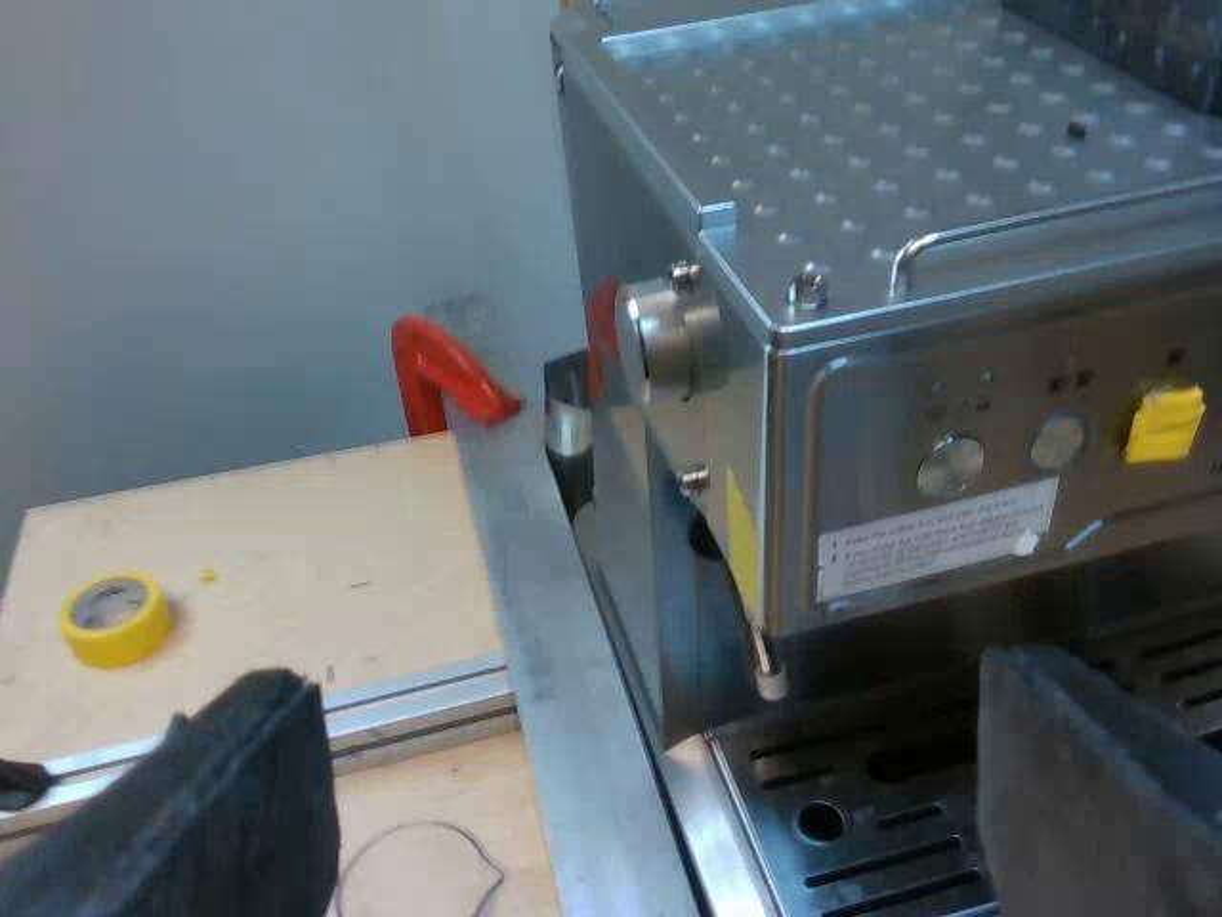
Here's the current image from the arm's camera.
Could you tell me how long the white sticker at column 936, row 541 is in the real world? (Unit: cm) 6.3
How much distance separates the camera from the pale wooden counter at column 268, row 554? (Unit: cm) 70.1
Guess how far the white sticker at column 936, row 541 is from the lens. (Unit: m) 0.304
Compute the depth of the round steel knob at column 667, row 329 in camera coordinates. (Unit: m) 0.313
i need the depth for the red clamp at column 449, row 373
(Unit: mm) 724
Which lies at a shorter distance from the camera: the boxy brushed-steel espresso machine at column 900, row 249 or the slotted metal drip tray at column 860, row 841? boxy brushed-steel espresso machine
